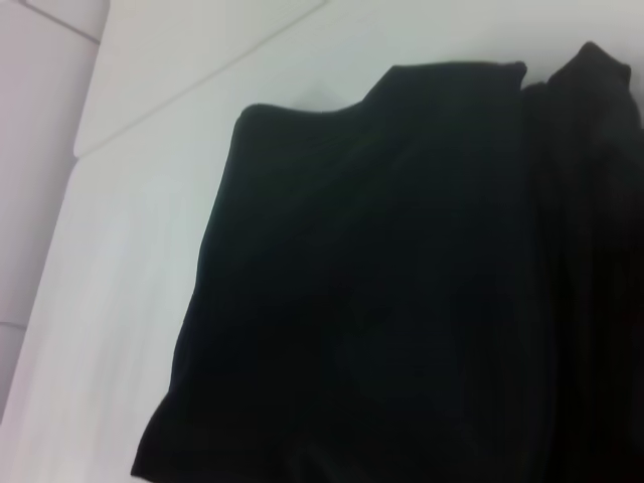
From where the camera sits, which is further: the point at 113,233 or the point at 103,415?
the point at 113,233

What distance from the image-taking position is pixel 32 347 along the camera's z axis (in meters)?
0.679

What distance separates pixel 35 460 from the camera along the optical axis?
57.6 cm

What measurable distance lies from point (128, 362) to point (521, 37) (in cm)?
37.4

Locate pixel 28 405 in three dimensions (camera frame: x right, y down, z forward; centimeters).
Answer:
(-30.9, 16.7, 63.6)

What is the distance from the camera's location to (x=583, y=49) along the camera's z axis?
0.812 ft

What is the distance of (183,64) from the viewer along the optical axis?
584 mm

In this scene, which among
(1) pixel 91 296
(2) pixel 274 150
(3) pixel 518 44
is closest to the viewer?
(3) pixel 518 44

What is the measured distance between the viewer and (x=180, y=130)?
1.794 ft

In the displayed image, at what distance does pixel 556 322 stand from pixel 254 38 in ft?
1.174

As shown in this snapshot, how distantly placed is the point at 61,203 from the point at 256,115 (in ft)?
1.725

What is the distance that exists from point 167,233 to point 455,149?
30.0 cm

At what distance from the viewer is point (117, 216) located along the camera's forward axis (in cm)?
60.2

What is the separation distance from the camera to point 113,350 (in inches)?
20.37

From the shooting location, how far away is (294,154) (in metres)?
0.354

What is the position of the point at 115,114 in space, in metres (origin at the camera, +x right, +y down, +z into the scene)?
(-0.241, -0.147, 0.695)

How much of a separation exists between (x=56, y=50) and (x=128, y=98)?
0.205 m

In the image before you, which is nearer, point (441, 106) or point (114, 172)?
point (441, 106)

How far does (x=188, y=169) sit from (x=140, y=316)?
0.417 ft

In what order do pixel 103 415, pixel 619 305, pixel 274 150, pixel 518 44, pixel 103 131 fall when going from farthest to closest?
pixel 103 131 > pixel 103 415 > pixel 274 150 > pixel 518 44 > pixel 619 305

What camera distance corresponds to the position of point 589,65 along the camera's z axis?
0.784 feet

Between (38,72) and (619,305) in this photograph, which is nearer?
(619,305)

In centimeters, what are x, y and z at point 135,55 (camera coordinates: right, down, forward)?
(-22.0, -21.4, 70.1)
